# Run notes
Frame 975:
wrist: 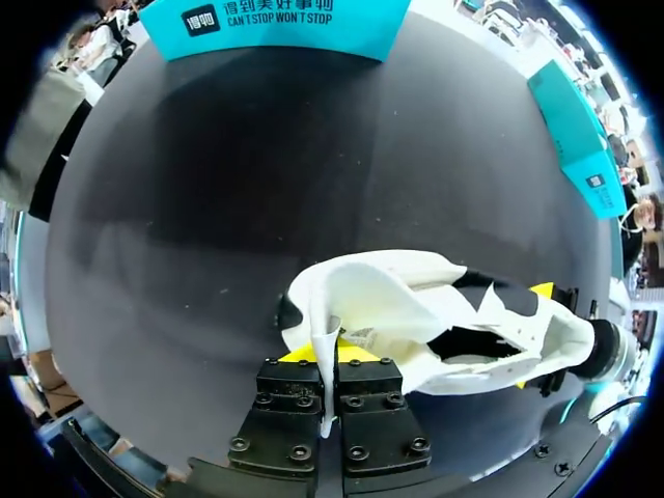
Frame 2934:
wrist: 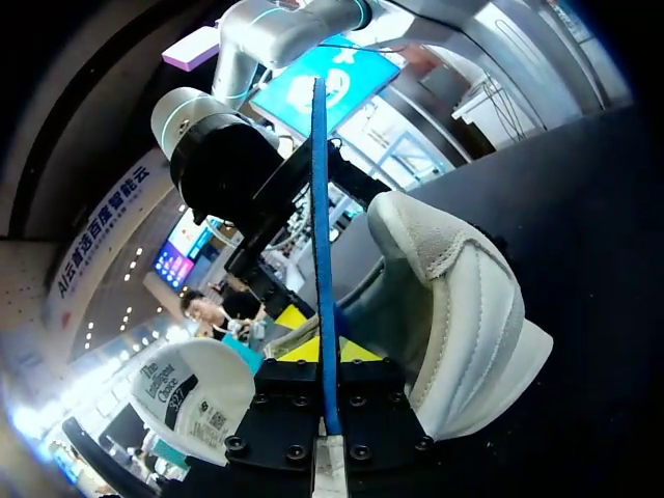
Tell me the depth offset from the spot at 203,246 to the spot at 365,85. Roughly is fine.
-4.02 meters
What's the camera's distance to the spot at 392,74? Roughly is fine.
1.27 meters
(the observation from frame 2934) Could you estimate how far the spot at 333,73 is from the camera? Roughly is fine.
1.25 meters
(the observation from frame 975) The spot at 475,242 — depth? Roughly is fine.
0.20 meters
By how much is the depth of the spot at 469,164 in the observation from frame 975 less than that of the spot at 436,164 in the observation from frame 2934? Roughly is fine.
2.12 meters
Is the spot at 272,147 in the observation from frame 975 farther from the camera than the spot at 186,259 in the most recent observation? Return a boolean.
False
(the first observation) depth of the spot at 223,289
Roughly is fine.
0.17 meters
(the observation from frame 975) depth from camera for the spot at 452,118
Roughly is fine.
0.21 meters
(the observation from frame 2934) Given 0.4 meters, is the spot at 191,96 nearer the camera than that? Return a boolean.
True
